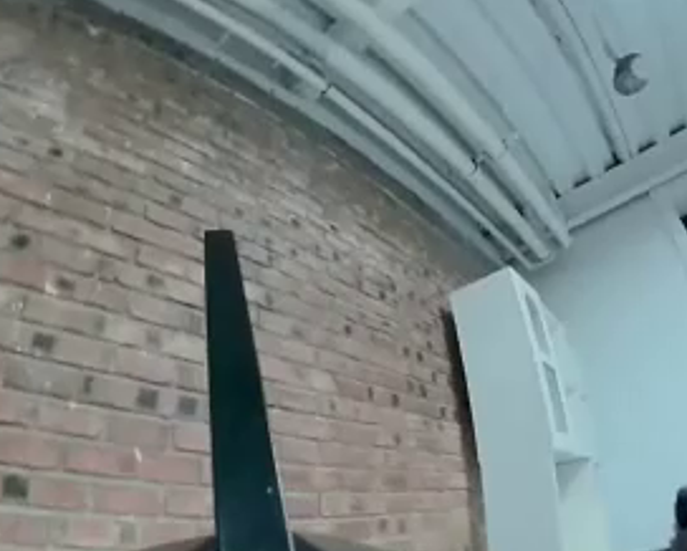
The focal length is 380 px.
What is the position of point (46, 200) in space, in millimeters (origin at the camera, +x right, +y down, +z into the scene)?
(-564, -171, 603)

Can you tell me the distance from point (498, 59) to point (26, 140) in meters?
2.031

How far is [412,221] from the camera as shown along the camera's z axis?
183.3 cm

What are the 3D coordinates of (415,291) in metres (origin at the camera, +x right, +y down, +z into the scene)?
(0.280, 0.061, 1.509)

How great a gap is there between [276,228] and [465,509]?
110.3cm

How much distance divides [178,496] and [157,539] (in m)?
0.083

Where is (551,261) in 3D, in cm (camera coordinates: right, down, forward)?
(139.9, -12.2, 255.2)

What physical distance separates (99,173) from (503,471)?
142.7cm

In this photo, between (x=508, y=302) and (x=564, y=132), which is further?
(x=564, y=132)

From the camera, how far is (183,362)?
669 mm

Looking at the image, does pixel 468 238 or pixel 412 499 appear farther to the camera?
pixel 468 238

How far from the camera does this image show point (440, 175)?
1.929m

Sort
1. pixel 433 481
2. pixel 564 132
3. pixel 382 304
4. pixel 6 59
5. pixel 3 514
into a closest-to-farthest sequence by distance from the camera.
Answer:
pixel 3 514 < pixel 6 59 < pixel 433 481 < pixel 382 304 < pixel 564 132

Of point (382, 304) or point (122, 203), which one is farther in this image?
point (382, 304)

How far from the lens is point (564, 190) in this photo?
264.5cm

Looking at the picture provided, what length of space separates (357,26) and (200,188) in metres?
0.845

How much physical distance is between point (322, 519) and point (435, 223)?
162.8 cm

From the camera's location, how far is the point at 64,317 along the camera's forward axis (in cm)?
53.6

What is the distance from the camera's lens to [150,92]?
96.6cm

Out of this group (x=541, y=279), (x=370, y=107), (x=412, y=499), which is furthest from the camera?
(x=541, y=279)

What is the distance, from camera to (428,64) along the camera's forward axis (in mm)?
1427

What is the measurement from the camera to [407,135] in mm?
1770

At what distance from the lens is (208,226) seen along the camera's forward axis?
0.887 metres
